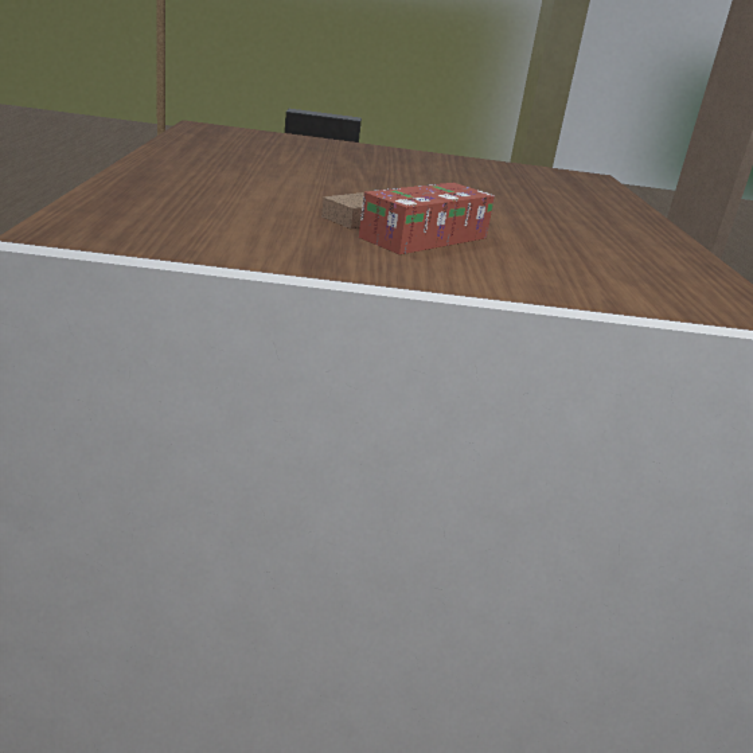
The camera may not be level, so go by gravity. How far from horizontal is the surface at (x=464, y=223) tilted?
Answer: 90 deg.
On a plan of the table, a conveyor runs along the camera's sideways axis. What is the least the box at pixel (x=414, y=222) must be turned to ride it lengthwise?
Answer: 45 deg.
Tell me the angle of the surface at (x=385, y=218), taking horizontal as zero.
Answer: 90 deg.
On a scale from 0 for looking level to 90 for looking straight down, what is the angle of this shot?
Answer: 26 deg.
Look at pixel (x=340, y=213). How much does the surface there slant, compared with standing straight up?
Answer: 1 deg.
